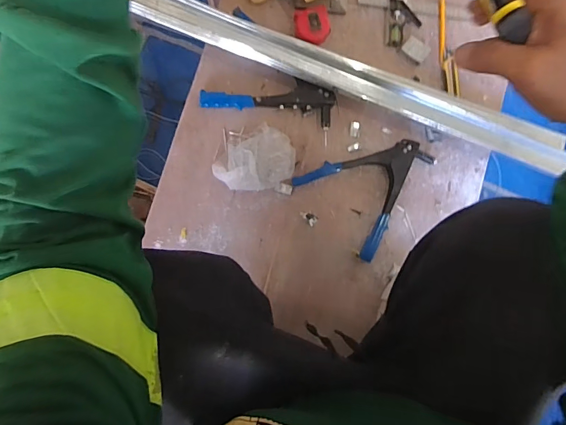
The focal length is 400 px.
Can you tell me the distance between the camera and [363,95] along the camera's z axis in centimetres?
74.1

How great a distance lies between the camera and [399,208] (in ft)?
2.507

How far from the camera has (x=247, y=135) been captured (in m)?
0.731

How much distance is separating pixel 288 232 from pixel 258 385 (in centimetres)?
38.4

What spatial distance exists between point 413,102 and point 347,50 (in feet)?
0.534

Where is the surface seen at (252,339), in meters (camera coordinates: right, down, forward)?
(-0.031, 0.127, 0.400)

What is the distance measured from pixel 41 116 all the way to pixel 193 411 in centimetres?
26.2

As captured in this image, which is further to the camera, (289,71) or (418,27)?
(418,27)

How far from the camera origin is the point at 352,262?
0.750 metres

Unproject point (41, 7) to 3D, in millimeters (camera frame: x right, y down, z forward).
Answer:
(-123, -104, 203)

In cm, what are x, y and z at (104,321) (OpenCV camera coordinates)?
(-11.1, 6.7, 24.6)

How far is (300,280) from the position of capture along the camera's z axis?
28.89 inches

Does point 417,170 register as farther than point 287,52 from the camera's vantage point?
Yes

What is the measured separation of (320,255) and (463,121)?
0.370 metres

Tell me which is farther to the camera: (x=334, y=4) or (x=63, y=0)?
(x=334, y=4)

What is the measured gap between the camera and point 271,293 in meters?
0.719

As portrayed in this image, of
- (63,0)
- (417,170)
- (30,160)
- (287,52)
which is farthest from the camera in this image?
(417,170)

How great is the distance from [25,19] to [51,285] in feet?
0.478

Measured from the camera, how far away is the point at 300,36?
0.732 meters

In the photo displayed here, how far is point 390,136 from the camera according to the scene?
76.8 cm

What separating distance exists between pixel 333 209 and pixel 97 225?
518mm

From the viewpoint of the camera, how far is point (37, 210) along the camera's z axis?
24.9cm

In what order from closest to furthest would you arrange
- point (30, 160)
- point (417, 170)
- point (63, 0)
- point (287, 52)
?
point (63, 0) < point (30, 160) < point (287, 52) < point (417, 170)
